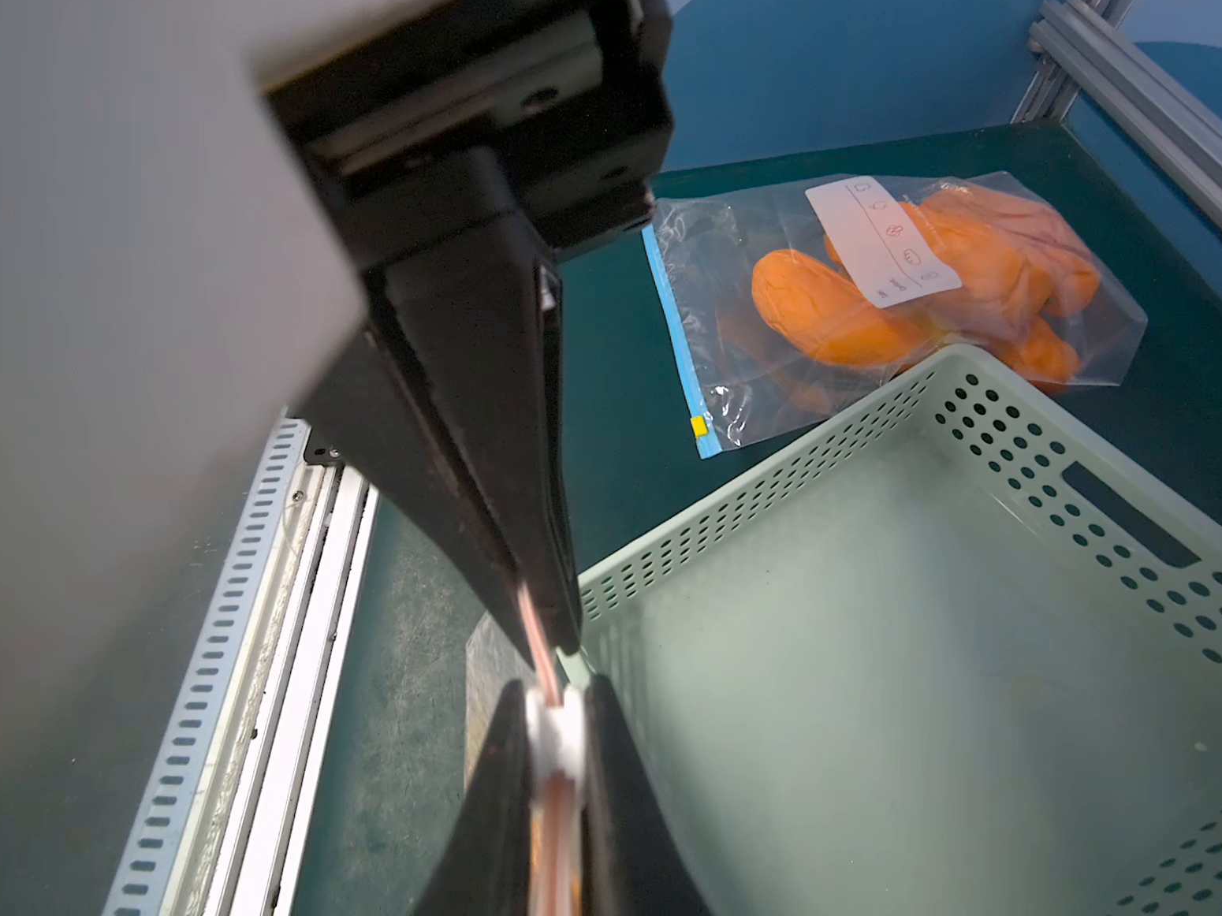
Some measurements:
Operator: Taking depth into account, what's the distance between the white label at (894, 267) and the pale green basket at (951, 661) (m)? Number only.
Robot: 0.254
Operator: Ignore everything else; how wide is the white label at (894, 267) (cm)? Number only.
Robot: 6.4
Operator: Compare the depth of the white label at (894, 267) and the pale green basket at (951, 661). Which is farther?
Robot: white label
